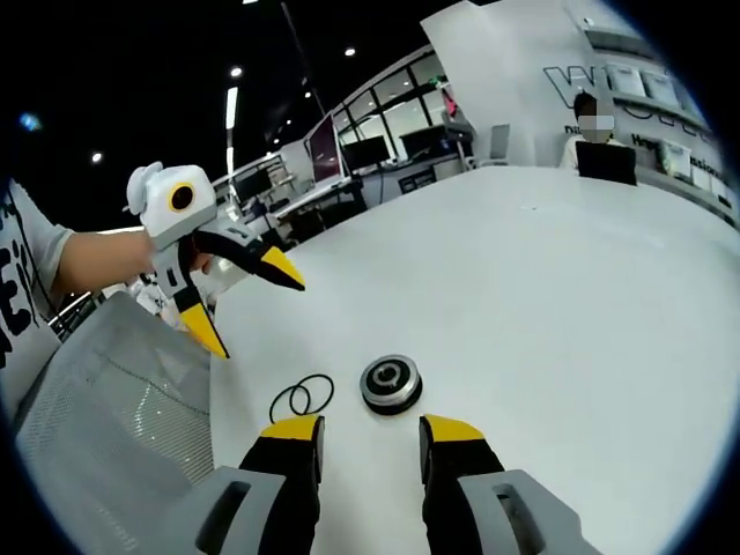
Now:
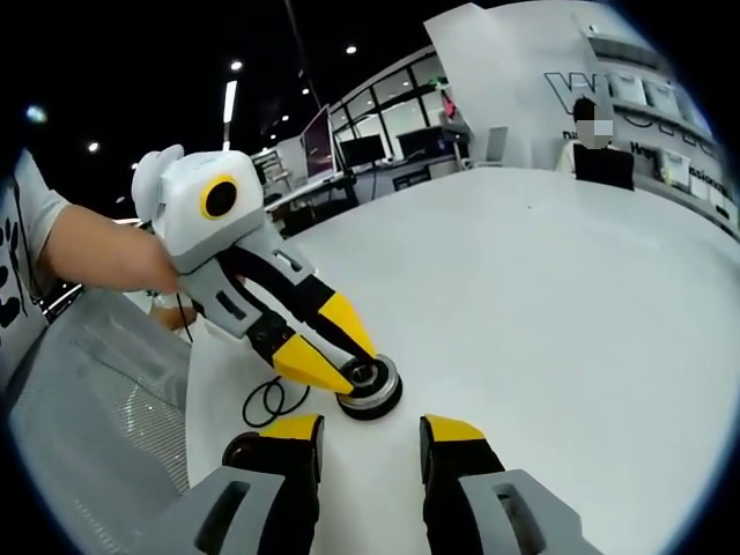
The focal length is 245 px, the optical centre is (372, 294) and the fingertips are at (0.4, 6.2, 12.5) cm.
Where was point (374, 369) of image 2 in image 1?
[397, 369]
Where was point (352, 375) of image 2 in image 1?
[376, 374]
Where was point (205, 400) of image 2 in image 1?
[230, 403]
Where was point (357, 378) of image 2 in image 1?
[382, 378]
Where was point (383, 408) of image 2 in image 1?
[403, 406]
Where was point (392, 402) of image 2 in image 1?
[412, 400]
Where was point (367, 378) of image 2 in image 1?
[390, 378]
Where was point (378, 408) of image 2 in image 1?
[400, 405]
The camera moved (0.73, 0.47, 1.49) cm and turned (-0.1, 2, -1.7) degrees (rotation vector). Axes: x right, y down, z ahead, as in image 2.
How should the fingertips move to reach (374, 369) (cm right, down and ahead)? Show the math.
Same point in image 1: (397, 369)
Lens distortion: too large to triangulate
Depth ≈ 14.5 cm
Right of the camera ≈ 0.1 cm
Down from the camera ≈ 4.6 cm
From the fingertips = (right, down, depth) − fingertips = (0.1, 4.6, 14.5) − (0.4, 6.2, 12.5) = (-0.3, -1.6, 2.0) cm
Between the fingers? no
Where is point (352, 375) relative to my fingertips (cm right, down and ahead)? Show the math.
Same point in image 1: (376, 374)
Lens distortion: too large to triangulate
Depth ≈ 14.7 cm
Right of the camera ≈ -1.3 cm
Down from the camera ≈ 5.0 cm
From the fingertips = (right, down, depth) − fingertips = (-1.3, 5.0, 14.7) − (0.4, 6.2, 12.5) = (-1.7, -1.2, 2.2) cm
Between the fingers? no
